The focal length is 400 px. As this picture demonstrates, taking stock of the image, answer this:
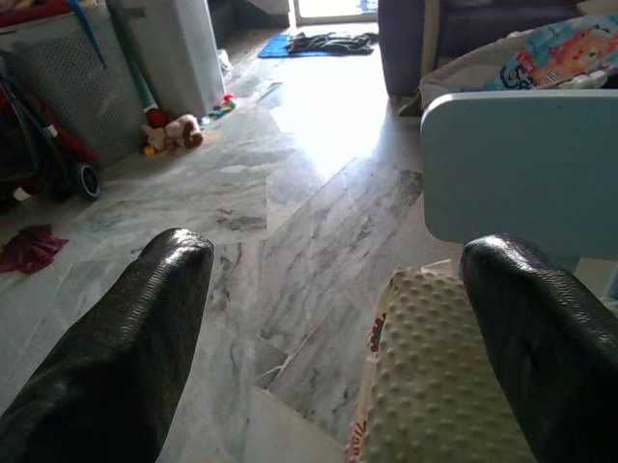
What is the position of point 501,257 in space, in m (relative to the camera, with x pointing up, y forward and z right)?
(-0.006, 0.085, 0.041)

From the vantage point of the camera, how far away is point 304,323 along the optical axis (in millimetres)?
1007

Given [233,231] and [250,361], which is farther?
[233,231]

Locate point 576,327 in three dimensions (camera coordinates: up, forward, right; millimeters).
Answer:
(-15, 62, 41)

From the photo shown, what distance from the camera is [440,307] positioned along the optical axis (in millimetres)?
510

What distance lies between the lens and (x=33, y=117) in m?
1.29

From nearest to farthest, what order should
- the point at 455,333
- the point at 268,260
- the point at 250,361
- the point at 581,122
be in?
the point at 581,122
the point at 455,333
the point at 250,361
the point at 268,260

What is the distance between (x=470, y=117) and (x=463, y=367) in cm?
28.1

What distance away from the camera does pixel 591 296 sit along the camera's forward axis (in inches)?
2.67

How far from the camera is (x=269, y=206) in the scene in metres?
1.35

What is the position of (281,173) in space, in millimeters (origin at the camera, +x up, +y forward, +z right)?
(218, 1480, -121)

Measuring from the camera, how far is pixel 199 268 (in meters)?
0.09

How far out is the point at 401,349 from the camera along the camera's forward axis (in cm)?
47.7

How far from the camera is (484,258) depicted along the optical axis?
3.56 inches

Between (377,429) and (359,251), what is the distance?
0.76 meters

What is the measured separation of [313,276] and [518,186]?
71.6 cm

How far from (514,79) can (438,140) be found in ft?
3.77

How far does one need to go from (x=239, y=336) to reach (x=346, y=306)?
28.2 centimetres

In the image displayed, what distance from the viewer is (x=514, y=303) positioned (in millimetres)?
77

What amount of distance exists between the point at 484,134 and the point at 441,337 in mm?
242

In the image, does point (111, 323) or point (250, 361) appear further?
point (250, 361)

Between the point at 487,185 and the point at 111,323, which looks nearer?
the point at 111,323

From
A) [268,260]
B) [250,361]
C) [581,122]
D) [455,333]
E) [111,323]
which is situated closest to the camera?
[111,323]
